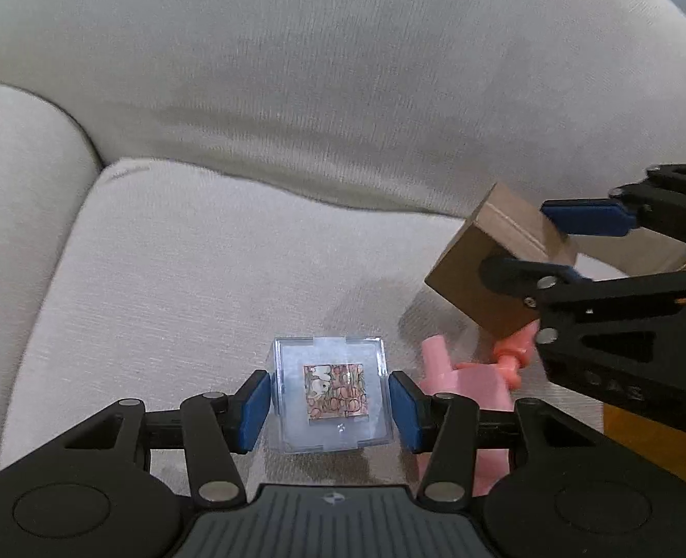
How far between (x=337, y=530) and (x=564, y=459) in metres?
0.047

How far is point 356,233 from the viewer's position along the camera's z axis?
27.5 cm

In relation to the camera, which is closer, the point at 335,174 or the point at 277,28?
the point at 277,28

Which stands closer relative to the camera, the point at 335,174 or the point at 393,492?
the point at 393,492

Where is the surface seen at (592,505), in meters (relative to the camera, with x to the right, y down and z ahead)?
(0.043, 0.038, 0.048)

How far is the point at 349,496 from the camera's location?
0.059m

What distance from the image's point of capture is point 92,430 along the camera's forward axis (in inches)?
2.92

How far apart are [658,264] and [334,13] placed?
0.417 m

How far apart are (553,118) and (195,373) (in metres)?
0.306

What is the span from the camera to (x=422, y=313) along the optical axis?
249mm

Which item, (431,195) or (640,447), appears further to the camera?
(431,195)

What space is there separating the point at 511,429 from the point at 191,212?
0.787 feet

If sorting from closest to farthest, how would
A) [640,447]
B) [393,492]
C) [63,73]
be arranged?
1. [393,492]
2. [640,447]
3. [63,73]

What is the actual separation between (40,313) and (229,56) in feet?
0.709

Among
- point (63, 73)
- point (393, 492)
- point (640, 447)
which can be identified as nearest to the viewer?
point (393, 492)

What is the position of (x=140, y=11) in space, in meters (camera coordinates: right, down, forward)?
(-0.143, -0.193, 0.200)

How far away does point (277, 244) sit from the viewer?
255 millimetres

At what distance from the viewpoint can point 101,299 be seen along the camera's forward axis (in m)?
0.210

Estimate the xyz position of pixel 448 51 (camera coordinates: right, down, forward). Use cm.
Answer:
(7.2, -15.5, 22.5)

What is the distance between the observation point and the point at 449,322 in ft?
0.815

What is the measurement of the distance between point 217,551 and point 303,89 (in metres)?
0.265

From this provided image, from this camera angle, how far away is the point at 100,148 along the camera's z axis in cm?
27.2

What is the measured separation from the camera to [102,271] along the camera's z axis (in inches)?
8.63
